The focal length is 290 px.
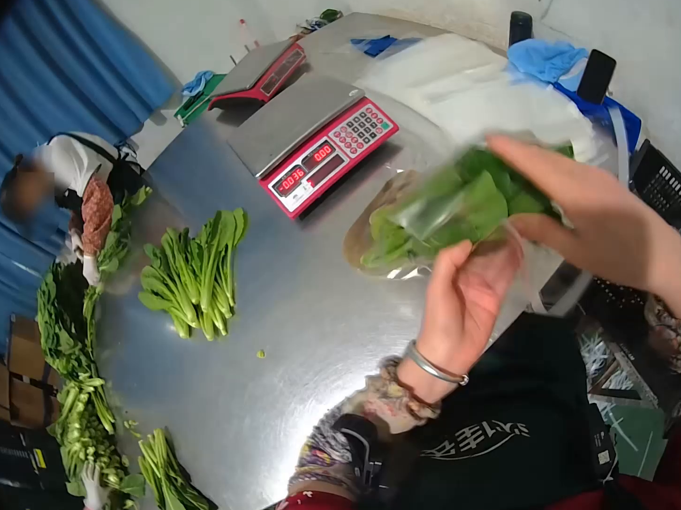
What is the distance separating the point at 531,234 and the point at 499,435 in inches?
9.11

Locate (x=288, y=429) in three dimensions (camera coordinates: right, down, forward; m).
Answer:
(-0.099, 0.303, 0.430)

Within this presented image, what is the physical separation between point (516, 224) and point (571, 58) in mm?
713

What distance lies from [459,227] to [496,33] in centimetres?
83.9

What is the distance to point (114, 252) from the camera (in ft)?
2.661

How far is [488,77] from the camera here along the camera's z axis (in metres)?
0.552

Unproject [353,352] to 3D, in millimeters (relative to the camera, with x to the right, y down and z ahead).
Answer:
(19, 159, 452)

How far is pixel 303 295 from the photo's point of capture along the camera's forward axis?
524 millimetres

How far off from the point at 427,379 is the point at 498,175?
190 mm

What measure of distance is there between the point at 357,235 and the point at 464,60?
572 millimetres

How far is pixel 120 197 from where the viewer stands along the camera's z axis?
3.153ft

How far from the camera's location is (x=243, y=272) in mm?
594

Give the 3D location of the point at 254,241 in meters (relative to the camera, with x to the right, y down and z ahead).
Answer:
(-0.195, -0.031, 0.626)

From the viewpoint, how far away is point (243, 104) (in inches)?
36.58

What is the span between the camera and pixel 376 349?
0.441 meters

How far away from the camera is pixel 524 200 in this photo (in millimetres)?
210

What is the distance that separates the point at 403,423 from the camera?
0.804 ft
